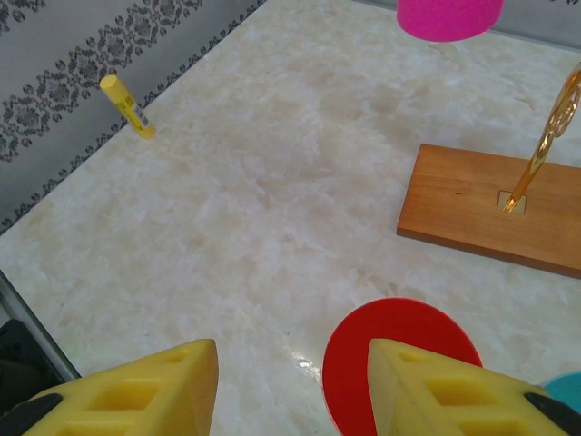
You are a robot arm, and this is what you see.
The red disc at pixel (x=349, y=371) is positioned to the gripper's right.
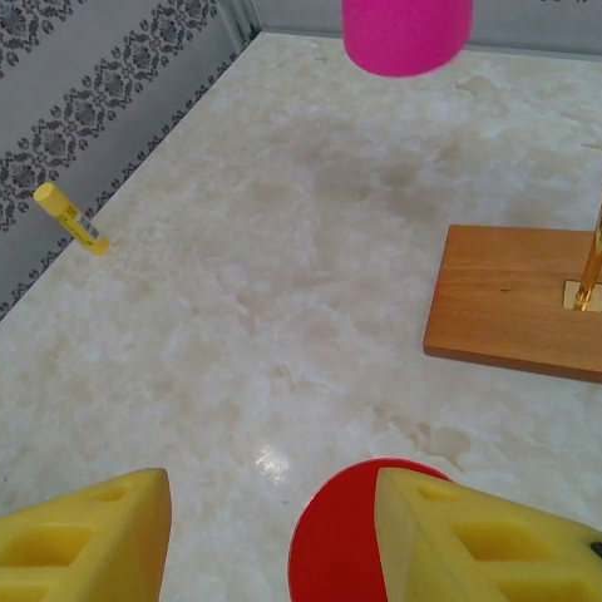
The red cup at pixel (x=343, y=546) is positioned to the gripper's right.
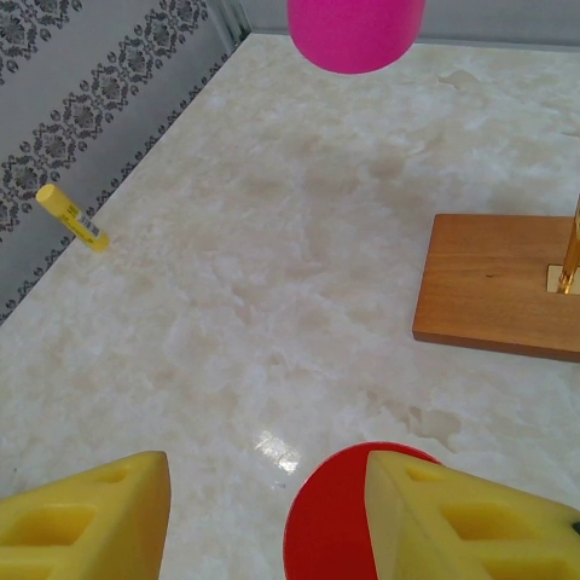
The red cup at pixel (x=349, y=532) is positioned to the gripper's right.
